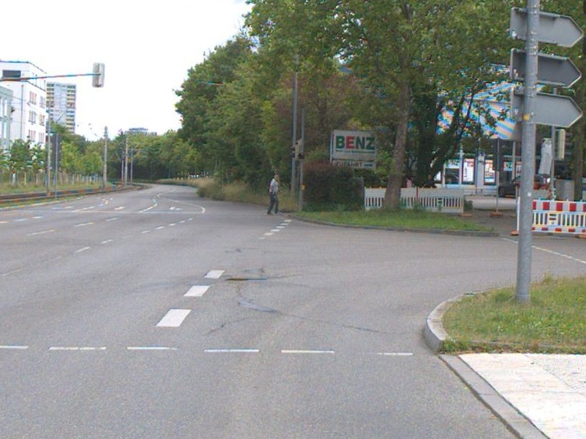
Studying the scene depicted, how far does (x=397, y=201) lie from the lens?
46443 mm

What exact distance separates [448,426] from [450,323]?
4401 mm

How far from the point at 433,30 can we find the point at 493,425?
33.3 m

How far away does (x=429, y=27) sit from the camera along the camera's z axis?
4417 cm

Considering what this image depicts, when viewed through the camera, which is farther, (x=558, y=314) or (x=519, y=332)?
(x=558, y=314)

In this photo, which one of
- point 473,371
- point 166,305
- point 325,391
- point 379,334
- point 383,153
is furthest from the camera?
point 383,153

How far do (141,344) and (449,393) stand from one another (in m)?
3.44

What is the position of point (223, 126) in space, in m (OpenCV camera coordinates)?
(-4.36, -5.53, 75.28)

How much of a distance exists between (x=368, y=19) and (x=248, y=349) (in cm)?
3493

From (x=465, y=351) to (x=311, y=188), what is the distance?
140 ft

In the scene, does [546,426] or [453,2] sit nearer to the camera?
[546,426]

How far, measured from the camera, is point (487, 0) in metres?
47.4

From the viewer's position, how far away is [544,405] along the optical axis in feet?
27.2

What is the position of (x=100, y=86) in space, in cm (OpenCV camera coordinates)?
(-848, -557, 5277)

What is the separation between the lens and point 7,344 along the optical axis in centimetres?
1104

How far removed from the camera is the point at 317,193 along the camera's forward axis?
175 feet

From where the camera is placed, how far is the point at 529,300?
45.8 feet

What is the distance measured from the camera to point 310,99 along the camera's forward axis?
57470 mm

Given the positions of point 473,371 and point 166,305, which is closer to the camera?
point 473,371

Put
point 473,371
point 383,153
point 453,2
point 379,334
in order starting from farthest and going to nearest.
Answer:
point 383,153 → point 453,2 → point 379,334 → point 473,371

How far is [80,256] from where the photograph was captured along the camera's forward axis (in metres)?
23.3

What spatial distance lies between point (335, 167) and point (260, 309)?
39735mm

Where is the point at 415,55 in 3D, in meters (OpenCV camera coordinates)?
(4.49, -5.75, 43.92)
